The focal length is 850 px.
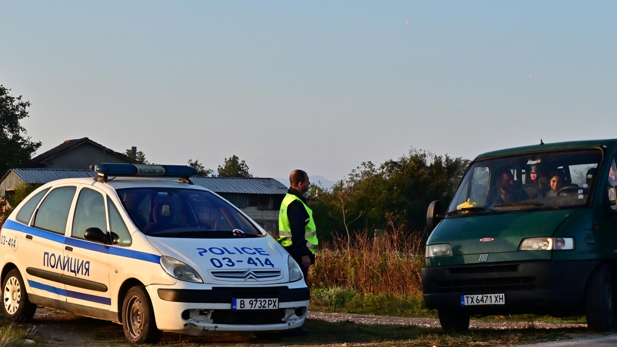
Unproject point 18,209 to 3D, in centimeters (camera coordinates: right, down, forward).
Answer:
(-359, 45, 1048)

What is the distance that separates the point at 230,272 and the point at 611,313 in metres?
3.93

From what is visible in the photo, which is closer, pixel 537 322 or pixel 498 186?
pixel 498 186

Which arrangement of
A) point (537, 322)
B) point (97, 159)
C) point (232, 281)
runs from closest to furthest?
point (232, 281) → point (537, 322) → point (97, 159)

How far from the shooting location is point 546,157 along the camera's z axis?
9513 millimetres

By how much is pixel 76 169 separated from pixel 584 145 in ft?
189

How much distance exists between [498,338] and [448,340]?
62 centimetres

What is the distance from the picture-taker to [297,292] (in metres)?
8.45

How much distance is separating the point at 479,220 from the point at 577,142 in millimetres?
1530

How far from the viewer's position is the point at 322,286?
1581 cm

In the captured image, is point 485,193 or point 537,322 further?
point 537,322

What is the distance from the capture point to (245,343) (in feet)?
27.9

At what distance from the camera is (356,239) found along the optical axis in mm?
15957

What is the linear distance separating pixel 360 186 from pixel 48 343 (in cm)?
6642

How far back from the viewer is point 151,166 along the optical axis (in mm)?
10112

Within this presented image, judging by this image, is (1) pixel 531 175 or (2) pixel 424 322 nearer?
(1) pixel 531 175

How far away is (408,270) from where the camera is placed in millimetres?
14908

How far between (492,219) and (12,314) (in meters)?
5.62

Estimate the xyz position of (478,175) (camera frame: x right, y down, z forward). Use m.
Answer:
(1.99, 0.03, 9.92)

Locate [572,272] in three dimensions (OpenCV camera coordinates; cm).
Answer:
(262, 99, 839)

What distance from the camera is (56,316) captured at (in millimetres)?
10742

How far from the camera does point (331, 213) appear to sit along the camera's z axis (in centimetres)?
6218

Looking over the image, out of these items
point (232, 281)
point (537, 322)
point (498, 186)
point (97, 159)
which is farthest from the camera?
point (97, 159)
